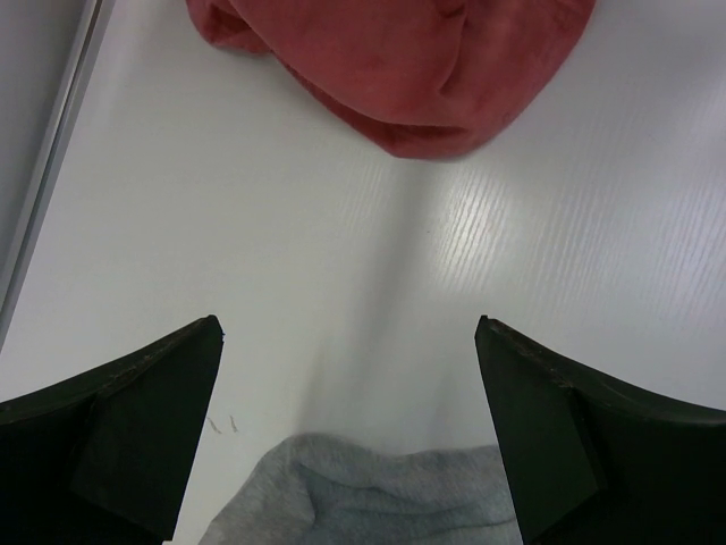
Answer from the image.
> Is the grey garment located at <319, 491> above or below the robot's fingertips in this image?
below
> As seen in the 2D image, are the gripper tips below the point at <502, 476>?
no
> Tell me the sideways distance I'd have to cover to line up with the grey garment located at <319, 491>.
0.029 metres to the left
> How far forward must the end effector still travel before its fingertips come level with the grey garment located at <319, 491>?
0.005 metres
